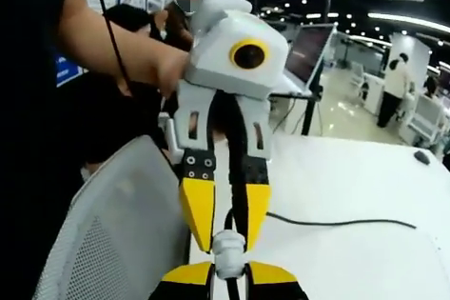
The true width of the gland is 1.9 centimeters.
